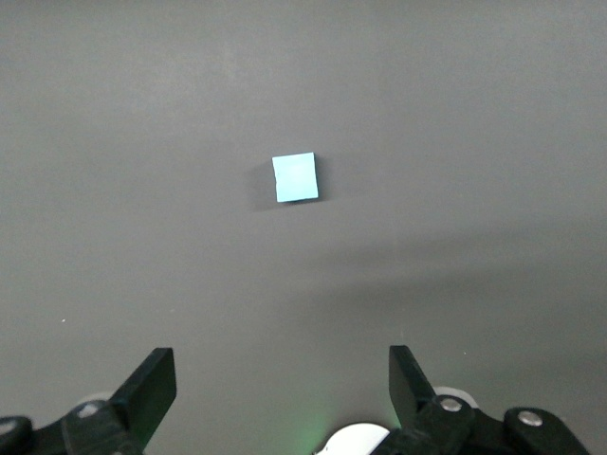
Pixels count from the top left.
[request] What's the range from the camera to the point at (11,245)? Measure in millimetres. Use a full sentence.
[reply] The z-distance from the camera to the point at (11,245) is 591 mm.
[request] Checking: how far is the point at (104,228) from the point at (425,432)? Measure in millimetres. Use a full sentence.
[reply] Between the point at (104,228) and the point at (425,432), the distance is 610 mm.
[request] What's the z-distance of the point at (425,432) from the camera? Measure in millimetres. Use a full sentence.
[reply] From the lens, the point at (425,432) is about 91 mm away.
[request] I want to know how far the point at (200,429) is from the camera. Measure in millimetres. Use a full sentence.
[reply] The point at (200,429) sits 667 mm from the camera.
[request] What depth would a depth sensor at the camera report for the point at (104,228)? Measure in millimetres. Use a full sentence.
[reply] The image puts the point at (104,228) at a depth of 586 mm.
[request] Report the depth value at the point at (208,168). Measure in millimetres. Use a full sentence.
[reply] Measured from the camera, the point at (208,168) is 566 mm away.
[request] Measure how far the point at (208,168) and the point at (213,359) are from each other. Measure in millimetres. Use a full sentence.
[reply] The actual distance between the point at (208,168) and the point at (213,359) is close to 328 mm.
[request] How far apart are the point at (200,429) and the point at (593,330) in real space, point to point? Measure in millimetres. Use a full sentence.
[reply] Between the point at (200,429) and the point at (593,330), the distance is 714 mm.
